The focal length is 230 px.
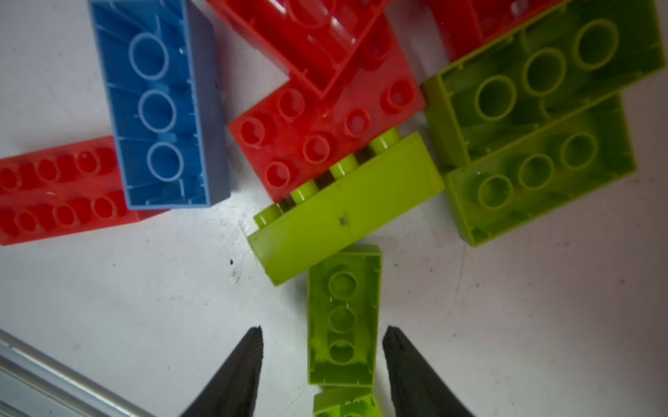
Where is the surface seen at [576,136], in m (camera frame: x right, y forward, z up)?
(0.100, 0.093, 0.027)

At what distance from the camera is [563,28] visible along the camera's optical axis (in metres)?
0.086

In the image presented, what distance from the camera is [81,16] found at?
0.097 meters

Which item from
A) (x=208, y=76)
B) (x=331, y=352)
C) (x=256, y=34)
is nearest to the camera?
(x=256, y=34)

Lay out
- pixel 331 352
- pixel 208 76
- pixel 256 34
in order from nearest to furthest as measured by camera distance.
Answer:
pixel 256 34
pixel 208 76
pixel 331 352

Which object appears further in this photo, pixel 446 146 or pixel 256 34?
pixel 446 146

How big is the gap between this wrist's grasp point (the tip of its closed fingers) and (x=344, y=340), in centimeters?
2.1

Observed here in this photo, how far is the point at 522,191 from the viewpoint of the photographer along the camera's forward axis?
10.0 centimetres

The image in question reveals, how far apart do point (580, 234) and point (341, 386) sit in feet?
0.450

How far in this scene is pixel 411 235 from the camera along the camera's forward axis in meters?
0.113

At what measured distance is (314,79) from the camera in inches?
2.85

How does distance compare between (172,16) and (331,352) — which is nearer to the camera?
(172,16)

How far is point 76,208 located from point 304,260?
94mm

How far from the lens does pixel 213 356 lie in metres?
0.128

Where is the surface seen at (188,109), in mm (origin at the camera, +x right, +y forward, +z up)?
(-50, 87, 34)

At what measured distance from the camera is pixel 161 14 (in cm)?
8.0

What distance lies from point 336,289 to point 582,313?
0.126 metres

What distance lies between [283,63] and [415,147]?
0.151 feet

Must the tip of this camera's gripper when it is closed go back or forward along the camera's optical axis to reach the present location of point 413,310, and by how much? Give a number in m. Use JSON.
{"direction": "forward", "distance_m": 0.025}

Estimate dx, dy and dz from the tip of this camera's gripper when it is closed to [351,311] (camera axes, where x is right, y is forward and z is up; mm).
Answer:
(12, 15, 5)

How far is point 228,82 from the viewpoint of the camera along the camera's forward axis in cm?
10.1

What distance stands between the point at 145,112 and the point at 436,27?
11.6cm

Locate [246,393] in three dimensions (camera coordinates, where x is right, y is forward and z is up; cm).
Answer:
(-2.6, 7.7, -5.7)

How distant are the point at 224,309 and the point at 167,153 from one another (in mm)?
76

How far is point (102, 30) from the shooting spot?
78mm

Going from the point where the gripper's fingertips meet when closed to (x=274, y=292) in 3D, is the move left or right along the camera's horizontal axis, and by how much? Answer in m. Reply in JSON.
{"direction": "left", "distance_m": 0.026}

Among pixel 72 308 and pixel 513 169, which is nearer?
pixel 513 169
